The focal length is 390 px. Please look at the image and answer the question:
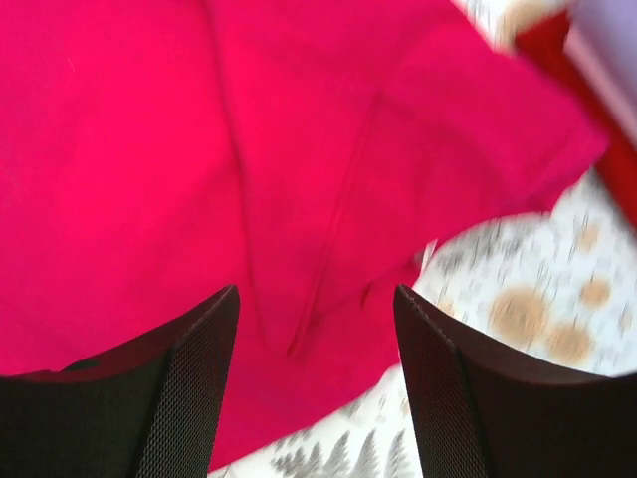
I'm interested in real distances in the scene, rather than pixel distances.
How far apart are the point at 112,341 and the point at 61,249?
6.4cm

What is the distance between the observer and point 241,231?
23.6 centimetres

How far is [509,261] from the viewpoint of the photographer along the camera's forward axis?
25.5cm

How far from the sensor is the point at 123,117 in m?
0.23

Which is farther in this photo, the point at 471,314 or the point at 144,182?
the point at 471,314

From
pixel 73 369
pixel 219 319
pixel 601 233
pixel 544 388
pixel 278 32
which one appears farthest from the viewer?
pixel 601 233

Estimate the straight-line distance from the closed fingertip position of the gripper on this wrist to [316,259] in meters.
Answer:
0.09

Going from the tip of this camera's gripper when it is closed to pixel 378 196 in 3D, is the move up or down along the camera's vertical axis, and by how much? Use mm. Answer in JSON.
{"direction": "up", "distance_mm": 47}

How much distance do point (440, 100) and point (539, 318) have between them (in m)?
0.16

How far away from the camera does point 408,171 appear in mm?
231

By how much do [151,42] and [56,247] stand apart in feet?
0.44

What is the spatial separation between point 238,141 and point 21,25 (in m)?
0.14

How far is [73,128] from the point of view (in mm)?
227

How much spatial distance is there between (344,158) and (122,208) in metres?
0.14

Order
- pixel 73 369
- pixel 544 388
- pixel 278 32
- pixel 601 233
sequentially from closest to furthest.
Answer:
1. pixel 544 388
2. pixel 73 369
3. pixel 278 32
4. pixel 601 233

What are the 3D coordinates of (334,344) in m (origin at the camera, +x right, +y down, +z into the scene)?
(0.010, 0.064, 0.249)

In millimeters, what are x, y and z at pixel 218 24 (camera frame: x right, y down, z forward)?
(-58, -125, 222)

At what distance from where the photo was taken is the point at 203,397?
0.349 ft

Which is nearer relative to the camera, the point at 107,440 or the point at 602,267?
the point at 107,440

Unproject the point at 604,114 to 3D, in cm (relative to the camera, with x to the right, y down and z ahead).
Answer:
(16.2, -7.3, 21.9)

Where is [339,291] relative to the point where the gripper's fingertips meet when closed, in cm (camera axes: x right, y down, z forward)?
(1.4, 1.0, 9.2)

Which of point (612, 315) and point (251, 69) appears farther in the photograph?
point (612, 315)

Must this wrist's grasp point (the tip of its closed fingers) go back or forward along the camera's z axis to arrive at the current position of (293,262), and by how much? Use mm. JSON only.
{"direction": "forward", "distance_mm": 87}

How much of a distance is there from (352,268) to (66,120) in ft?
0.62

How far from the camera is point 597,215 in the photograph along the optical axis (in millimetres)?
255

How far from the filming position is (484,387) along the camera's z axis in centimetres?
6.9

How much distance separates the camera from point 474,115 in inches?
8.87
